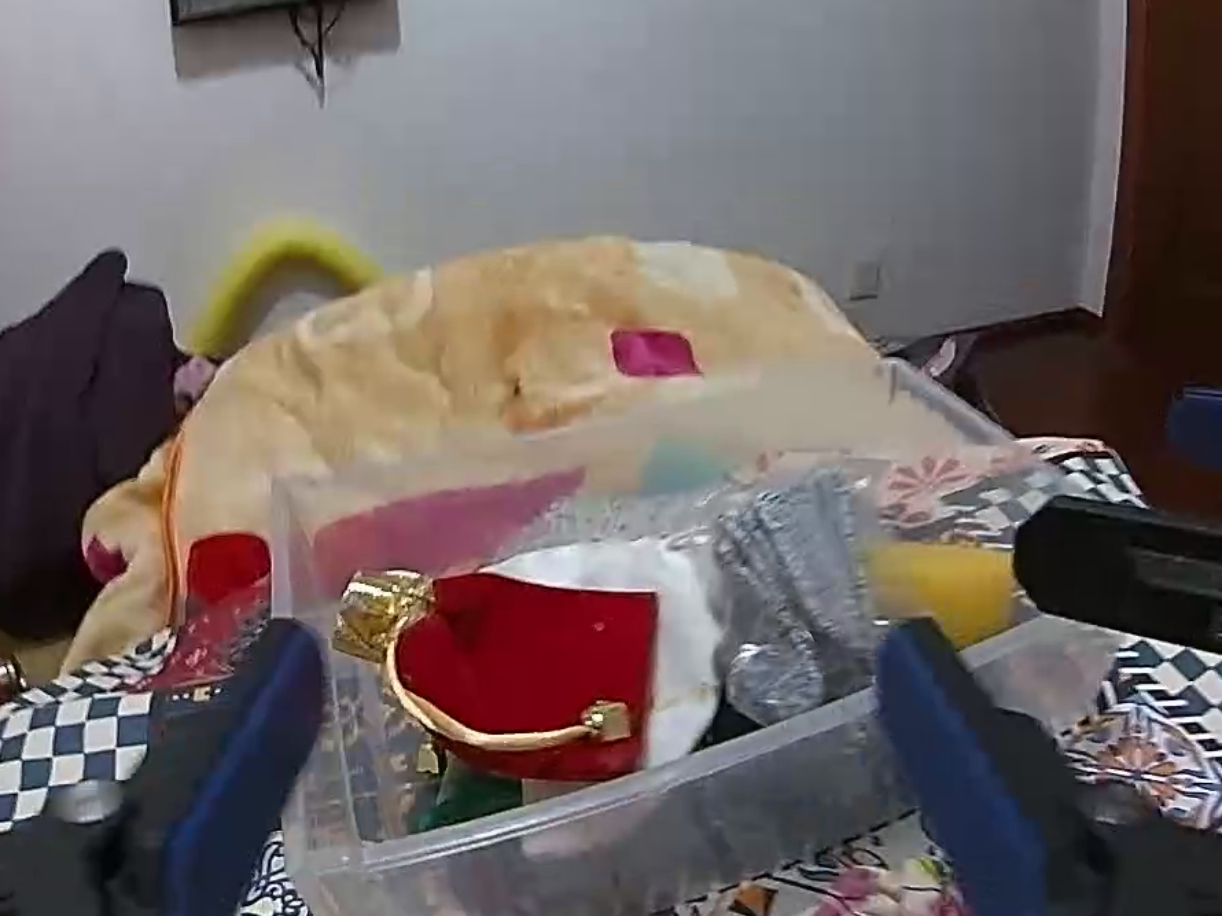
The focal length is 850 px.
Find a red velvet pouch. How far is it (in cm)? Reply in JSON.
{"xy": [515, 658], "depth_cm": 21.0}
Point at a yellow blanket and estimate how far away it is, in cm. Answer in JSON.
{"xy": [500, 335], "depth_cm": 82.1}
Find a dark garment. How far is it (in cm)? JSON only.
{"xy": [72, 404], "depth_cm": 72.2}
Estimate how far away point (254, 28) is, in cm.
130.7
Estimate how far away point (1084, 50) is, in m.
1.918
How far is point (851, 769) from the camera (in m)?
0.199
